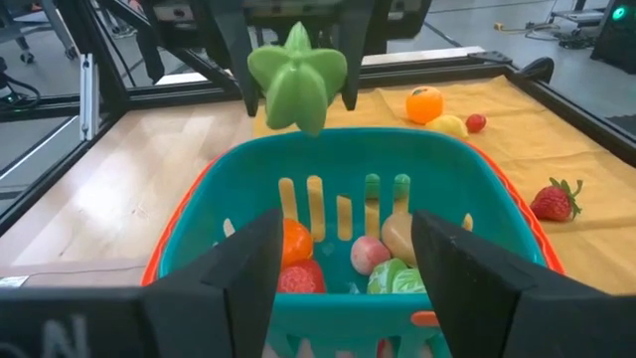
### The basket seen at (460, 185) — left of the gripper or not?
no

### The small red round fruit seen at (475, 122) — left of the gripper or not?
no

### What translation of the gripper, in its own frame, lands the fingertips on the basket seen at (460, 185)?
The hand-frame displacement from the fingertips to the basket seen at (460, 185) is 10.5 centimeters right, 4.1 centimeters down and 14.8 centimeters forward.

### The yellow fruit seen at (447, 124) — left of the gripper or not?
no

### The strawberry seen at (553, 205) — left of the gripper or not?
no

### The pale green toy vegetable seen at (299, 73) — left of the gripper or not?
yes

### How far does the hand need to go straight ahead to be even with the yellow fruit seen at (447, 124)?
30.9 centimeters more.

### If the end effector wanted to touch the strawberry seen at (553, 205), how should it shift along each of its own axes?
Move the gripper 21.2 centimeters right, 7.5 centimeters down and 18.1 centimeters forward.

